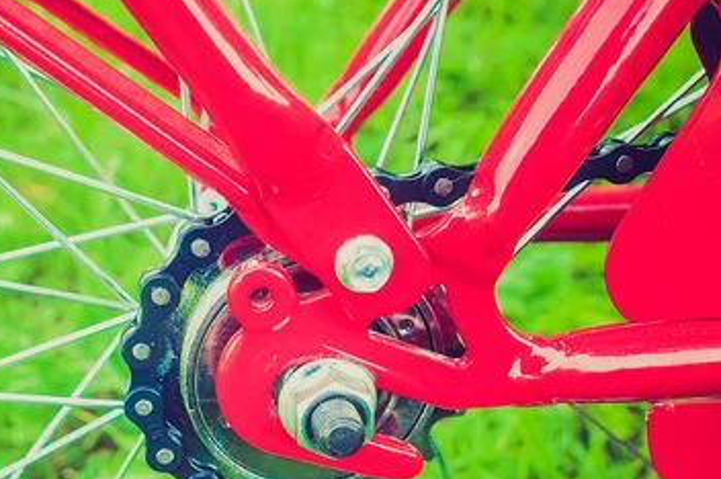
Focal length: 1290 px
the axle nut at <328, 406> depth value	276 mm.
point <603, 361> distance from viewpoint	279 mm.
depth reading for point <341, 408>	276 mm.
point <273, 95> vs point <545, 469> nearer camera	Point <273, 95>.
